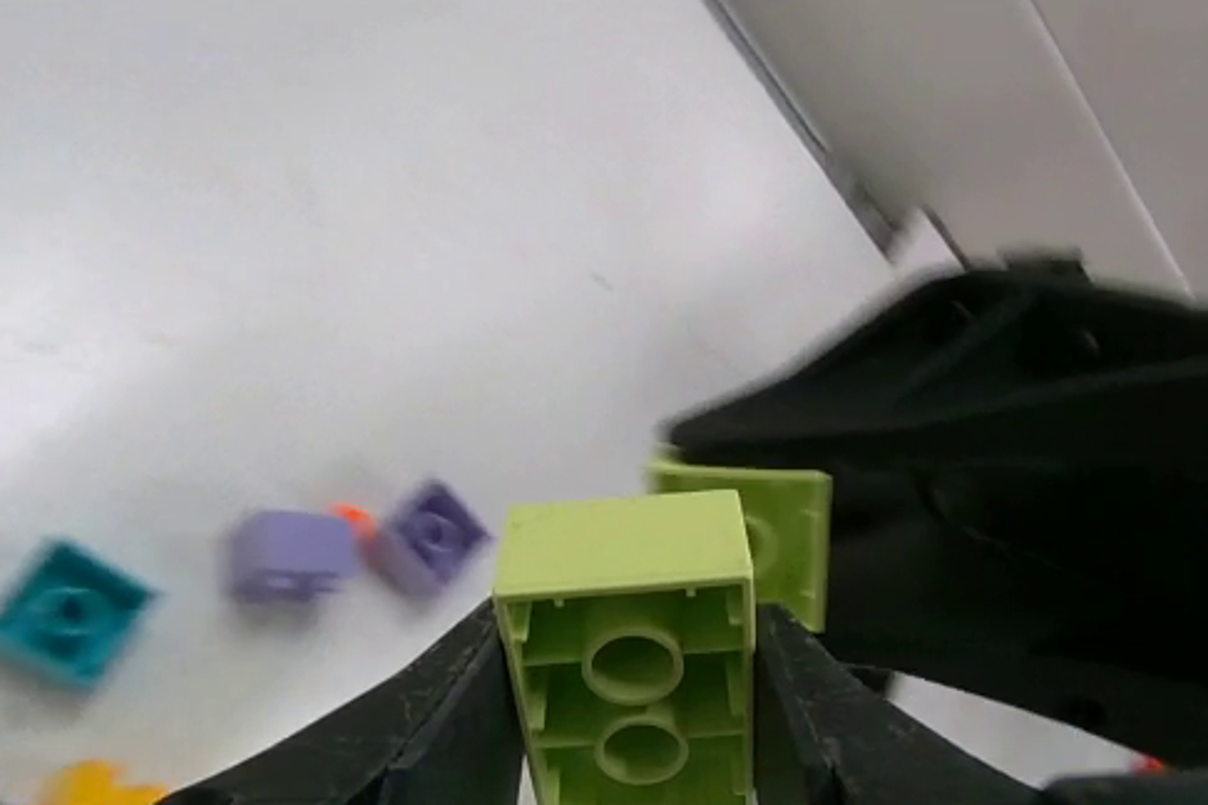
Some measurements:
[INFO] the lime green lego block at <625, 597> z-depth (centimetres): 13.1
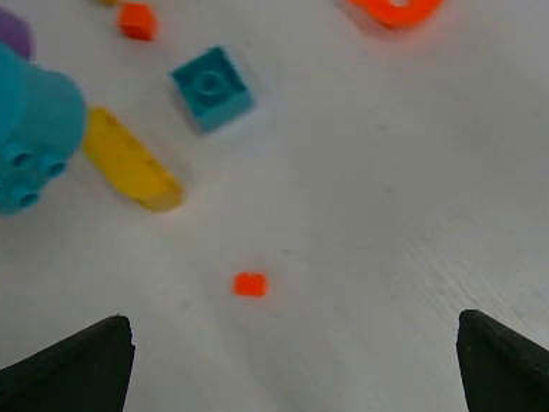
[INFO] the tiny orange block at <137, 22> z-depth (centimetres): 30.7
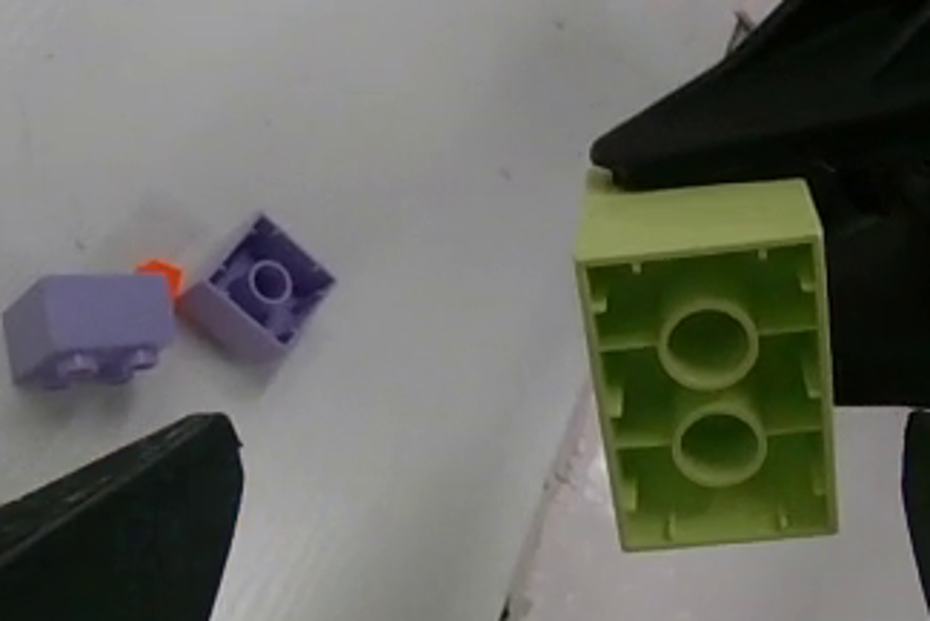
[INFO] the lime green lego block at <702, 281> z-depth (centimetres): 14.5
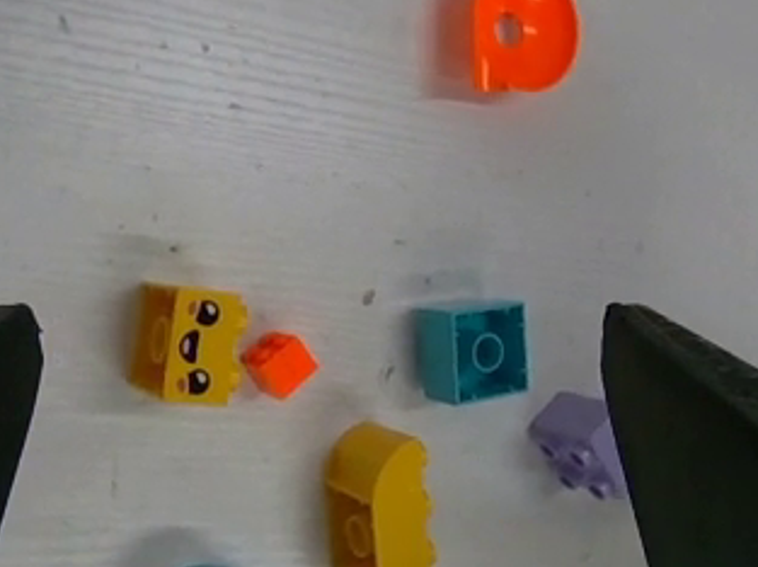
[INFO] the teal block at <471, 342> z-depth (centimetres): 31.8
